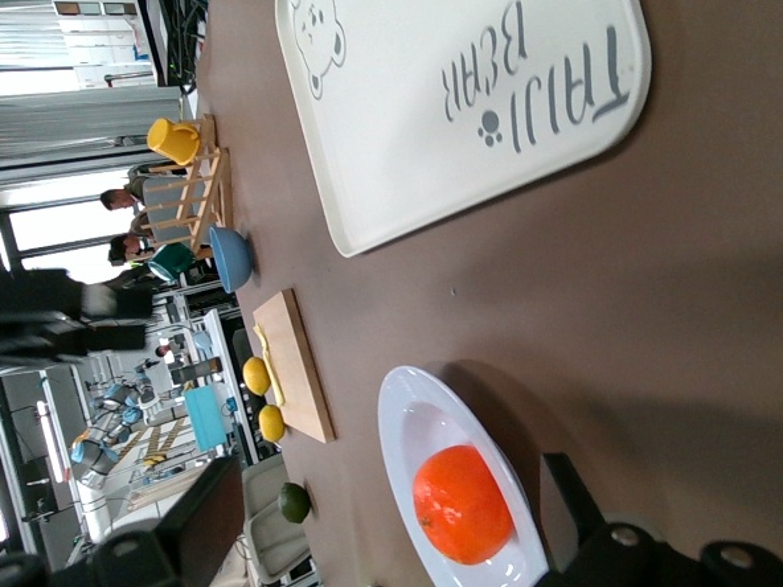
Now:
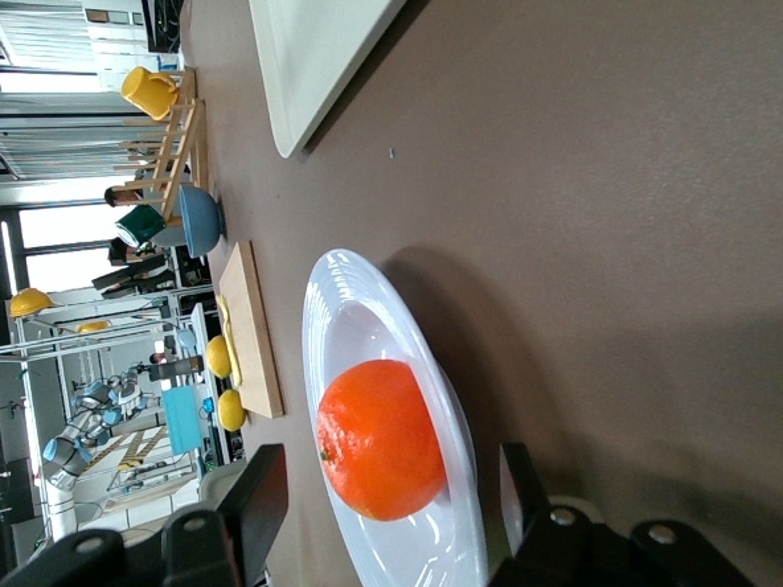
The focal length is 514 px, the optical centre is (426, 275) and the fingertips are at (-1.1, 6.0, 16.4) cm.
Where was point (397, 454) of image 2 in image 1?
[479, 521]
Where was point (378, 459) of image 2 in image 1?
[466, 525]
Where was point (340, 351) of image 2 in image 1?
[413, 431]
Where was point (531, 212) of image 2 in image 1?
[566, 353]
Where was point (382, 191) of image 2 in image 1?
[442, 313]
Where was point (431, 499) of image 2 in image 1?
[503, 547]
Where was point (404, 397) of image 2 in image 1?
[481, 480]
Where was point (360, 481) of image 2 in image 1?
[452, 540]
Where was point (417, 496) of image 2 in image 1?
[493, 547]
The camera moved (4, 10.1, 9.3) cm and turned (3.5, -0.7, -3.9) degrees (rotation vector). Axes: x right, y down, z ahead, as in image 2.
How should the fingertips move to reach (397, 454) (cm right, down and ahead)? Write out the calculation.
Match in image 1: (479, 521)
Lens distortion: small
Without the rotation = (479, 521) rotated by (-3.5, 0.7, 3.9) degrees = (469, 565)
Parallax in y = 565 - 454 = 111 px
Pixels from centre = 565 - 275 = 290 px
Depth = (focal length * move down - pixels from centre * move ahead) / parallax = (514 * 10.1 - 290 * 9.3) / 111 = (5191.4 - 2697) / 111 = 2494.4 / 111 = 22.5 cm
Right of the camera = (x - centre x) * depth / focal length = (397 - 426) * 22.5 / 514 = -1.3 cm
Down from the camera = (y - centre y) * depth / focal length = (454 - 275) * 22.5 / 514 = 7.8 cm
Offset = (right, down, depth) - fingertips = (-1.3, 7.8, 22.5) - (-1.1, 6.0, 16.4) = (-0.2, 1.8, 6.1) cm
Between the fingers? no
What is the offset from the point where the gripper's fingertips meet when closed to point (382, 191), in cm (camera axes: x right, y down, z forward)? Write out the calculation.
Match in image 1: (442, 313)
Lens distortion: small
Without the rotation = (442, 313) rotated by (-3.5, 0.7, 3.9) degrees = (445, 346)
Parallax in y = 346 - 191 = 155 px
Pixels from centre = 346 - 275 = 71 px
Depth = (focal length * move down - pixels from centre * move ahead) / parallax = (514 * 10.1 - 71 * 9.3) / 155 = (5191.4 - 660.3) / 155 = 4531.1 / 155 = 29.2 cm
Right of the camera = (x - centre x) * depth / focal length = (382 - 426) * 29.2 / 514 = -2.5 cm
Down from the camera = (y - centre y) * depth / focal length = (191 - 275) * 29.2 / 514 = -4.8 cm
Offset = (right, down, depth) - fingertips = (-2.5, -4.8, 29.2) - (-1.1, 6.0, 16.4) = (-1.4, -10.8, 12.8) cm
Between the fingers? no
